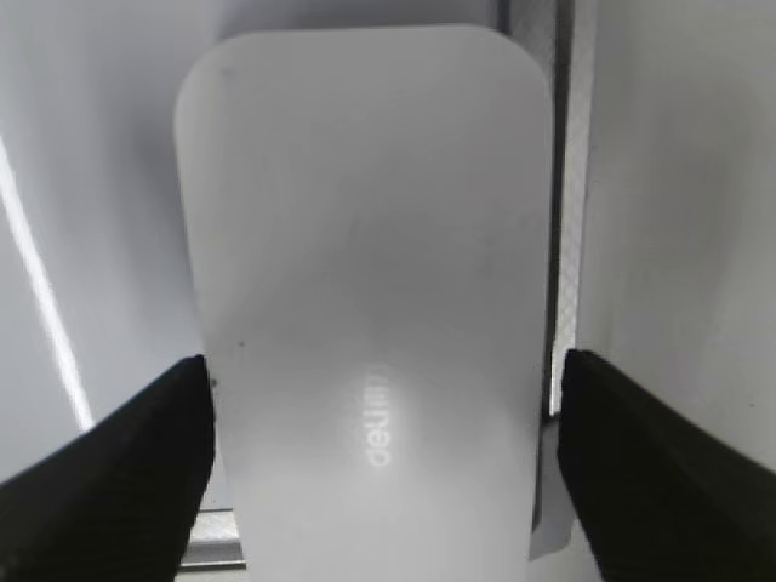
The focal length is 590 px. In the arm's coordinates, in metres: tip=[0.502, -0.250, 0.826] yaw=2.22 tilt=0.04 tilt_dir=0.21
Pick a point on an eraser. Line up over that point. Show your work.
Eraser: pixel (382, 388)
Spot straight below the gripper: (385, 393)
Error right in the picture: about 0.000 m
Error up in the picture: about 0.005 m
Picture right, in the arm's axes = (cos(yaw), sin(yaw)) = (cos(2.22), sin(2.22)) = (-0.605, 0.797)
Picture up, in the arm's axes = (-sin(yaw), cos(yaw)) = (-0.797, -0.605)
Move = error right * picture right + error up * picture up = 0.000 * (-0.605, 0.797) + 0.005 * (-0.797, -0.605) = (-0.004, -0.003) m
Target = tip + move = (0.502, -0.250) + (-0.004, -0.003) = (0.498, -0.253) m
Distance to move = sqrt((-0.004)^2 + (-0.003)^2) = 0.005 m
Lined up to begin with (within 0.02 m)? 0.005 < 0.02, so yes
